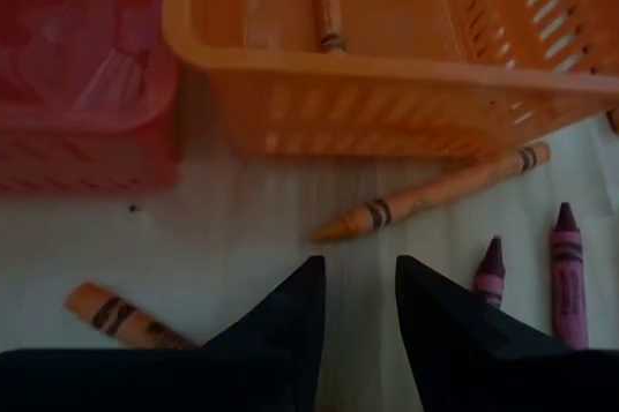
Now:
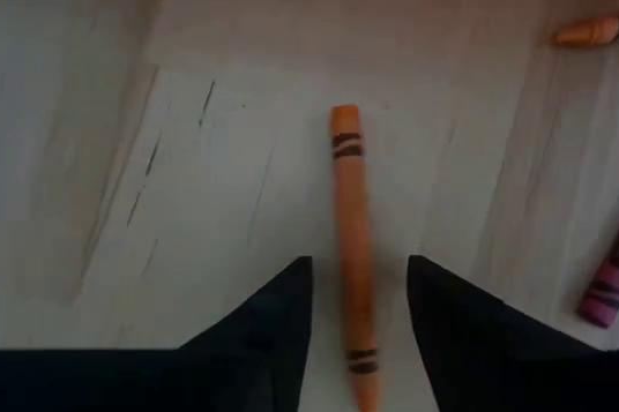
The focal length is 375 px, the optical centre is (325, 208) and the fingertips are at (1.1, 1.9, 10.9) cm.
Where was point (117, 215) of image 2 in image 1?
out of view
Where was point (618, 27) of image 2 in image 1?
[372, 218]
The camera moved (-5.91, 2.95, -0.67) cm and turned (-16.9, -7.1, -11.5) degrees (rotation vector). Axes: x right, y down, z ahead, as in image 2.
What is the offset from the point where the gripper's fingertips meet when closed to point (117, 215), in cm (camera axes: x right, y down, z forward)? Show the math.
Match in image 1: out of view, so can't triangulate
Estimated depth ≈ 10.3 cm
Right of the camera = (x − centre x) × depth ÷ focal length = (117 − 325) × 10.3 ÷ 375 = -5.7 cm
Down from the camera = (y − centre y) × depth ÷ focal length = (215 − 208) × 10.3 ÷ 375 = 0.2 cm
Offset = (right, down, depth) − fingertips = (-5.7, 0.2, 10.3) − (1.1, 1.9, 10.9) = (-6.8, -1.7, -0.6) cm
Is that point where the fingertips would close? no
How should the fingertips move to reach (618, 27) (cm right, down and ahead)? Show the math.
Match in image 1: (372, 218)
Lens distortion: small
Corrected for the turn = (372, 218) rotated by (16.9, 7.1, 11.5) degrees = (431, 119)
Parallax in x = 431 − 618 = -187 px
Pixels from centre = 431 − 325 = 106 px
Depth = (focal length × move right − pixels from centre × move ahead) ÷ parallax = (375 × (-5.91) − 106 × (-0.67)) ÷ (-187) = (-2216.25 − (-71.02)) ÷ (-187) = -2145.23 ÷ (-187) = 11.5 cm
Right of the camera ≈ 9.1 cm
Down from the camera ≈ -5.7 cm
Offset = (right, down, depth) − fingertips = (9.1, -5.7, 11.5) − (1.1, 1.9, 10.9) = (8.0, -7.6, 0.6) cm
Is that point where the fingertips would close? no
